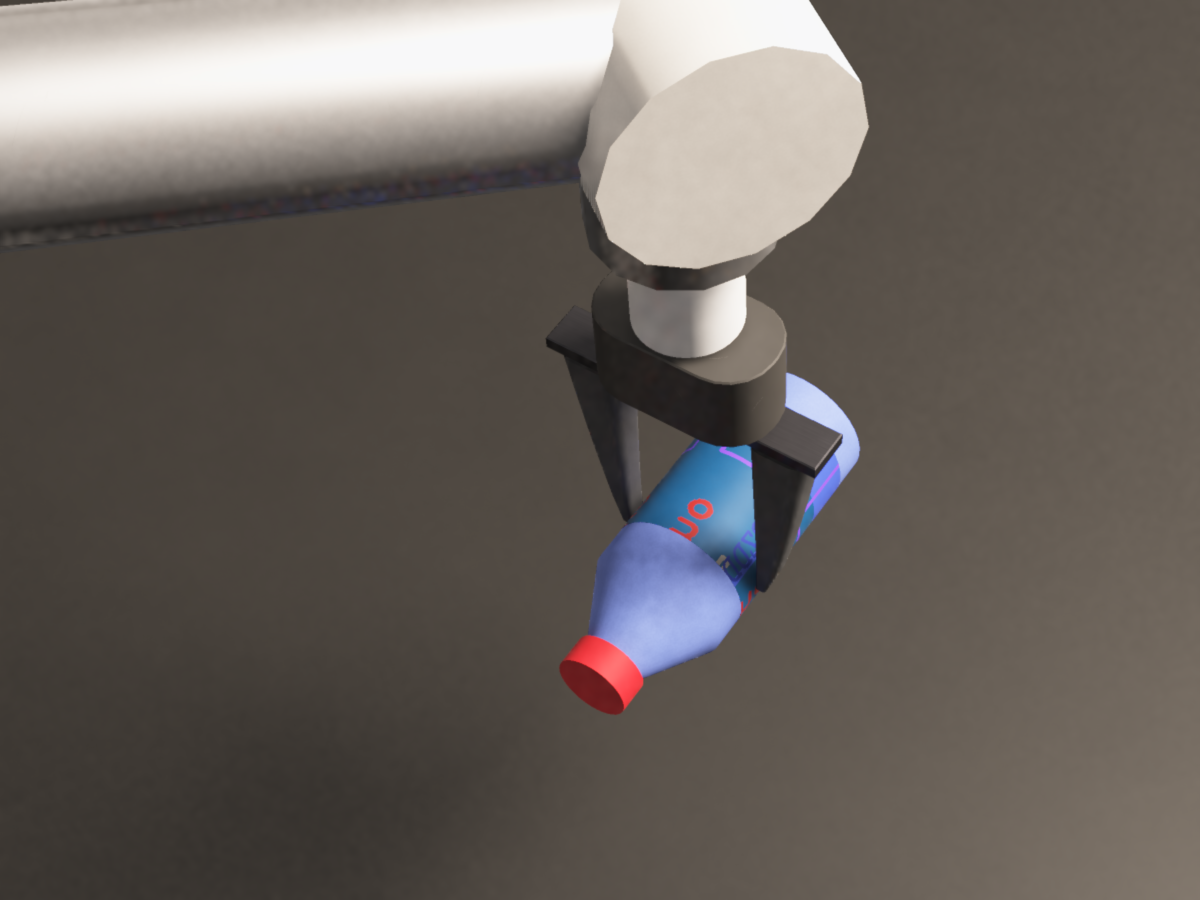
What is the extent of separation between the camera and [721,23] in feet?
2.239

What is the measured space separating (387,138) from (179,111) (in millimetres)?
60

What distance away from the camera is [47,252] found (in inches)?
53.12

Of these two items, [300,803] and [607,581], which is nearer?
[607,581]

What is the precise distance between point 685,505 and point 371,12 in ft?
1.001

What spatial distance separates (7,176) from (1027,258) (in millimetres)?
828

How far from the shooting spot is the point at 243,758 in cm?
114.3

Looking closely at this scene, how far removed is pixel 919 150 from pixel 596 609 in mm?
581

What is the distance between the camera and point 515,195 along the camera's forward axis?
4.539 ft

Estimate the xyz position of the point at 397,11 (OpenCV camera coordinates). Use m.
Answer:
(-0.057, -0.124, 0.675)

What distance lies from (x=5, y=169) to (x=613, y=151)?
0.171m

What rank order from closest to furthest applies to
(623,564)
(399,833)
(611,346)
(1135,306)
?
(611,346), (623,564), (399,833), (1135,306)

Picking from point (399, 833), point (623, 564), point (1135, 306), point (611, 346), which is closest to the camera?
point (611, 346)

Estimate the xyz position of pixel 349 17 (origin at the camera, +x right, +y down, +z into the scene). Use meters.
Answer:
(-0.070, -0.121, 0.669)

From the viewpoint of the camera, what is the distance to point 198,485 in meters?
1.246

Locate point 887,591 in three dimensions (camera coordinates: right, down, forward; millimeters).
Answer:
(146, 72, 1210)

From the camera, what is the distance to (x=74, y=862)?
1.106 meters

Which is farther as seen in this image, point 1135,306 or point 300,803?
point 1135,306

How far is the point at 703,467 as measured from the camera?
36.80 inches

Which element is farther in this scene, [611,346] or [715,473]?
[715,473]

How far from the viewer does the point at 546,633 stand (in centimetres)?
119.1

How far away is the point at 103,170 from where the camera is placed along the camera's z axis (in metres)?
0.644

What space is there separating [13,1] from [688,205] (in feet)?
2.906
